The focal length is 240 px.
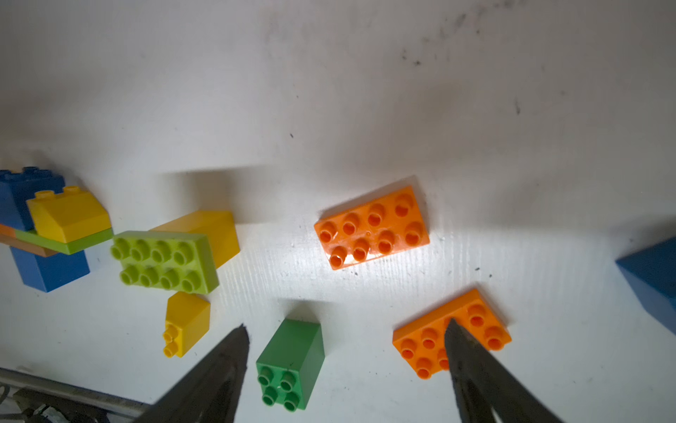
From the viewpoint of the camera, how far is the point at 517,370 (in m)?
0.153

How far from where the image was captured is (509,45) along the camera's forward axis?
4.36 inches

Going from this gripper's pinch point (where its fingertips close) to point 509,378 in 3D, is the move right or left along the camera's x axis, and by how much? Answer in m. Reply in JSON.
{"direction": "right", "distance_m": 0.049}

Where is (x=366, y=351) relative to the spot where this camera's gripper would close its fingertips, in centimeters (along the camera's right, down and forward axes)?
(1.9, 5.0, 8.4)

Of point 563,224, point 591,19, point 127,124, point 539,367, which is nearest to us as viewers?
point 591,19

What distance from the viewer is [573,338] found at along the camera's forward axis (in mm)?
139

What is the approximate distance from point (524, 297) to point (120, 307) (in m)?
0.344

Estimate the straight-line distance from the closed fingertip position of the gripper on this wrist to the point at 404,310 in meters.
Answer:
0.081

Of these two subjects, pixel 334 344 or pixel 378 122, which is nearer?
pixel 378 122

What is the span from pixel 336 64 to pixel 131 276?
0.552 feet

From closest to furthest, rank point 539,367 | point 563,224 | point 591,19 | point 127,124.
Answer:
point 591,19 → point 563,224 → point 539,367 → point 127,124

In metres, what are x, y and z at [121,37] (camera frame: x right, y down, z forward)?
(-0.145, -0.105, 0.157)

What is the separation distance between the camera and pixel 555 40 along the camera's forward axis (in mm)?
107

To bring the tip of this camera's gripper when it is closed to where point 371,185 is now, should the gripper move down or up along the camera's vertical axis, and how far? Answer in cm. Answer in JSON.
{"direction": "up", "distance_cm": 6.4}

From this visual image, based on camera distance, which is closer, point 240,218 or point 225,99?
point 225,99

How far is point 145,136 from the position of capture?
6.82 inches

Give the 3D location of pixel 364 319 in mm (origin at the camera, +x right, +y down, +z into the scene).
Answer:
(17, 75, 172)

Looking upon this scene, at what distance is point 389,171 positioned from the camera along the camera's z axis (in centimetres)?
14.0

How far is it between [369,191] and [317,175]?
0.035 m

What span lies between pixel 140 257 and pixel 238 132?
0.091 meters

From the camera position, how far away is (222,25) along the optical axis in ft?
0.456

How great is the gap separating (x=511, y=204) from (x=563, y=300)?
6.2 centimetres

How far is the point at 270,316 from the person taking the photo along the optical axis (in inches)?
7.60

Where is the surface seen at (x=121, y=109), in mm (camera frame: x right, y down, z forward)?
(-160, -67, 172)

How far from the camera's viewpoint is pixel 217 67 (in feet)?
0.481

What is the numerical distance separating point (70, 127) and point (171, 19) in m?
0.129

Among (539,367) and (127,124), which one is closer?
(539,367)
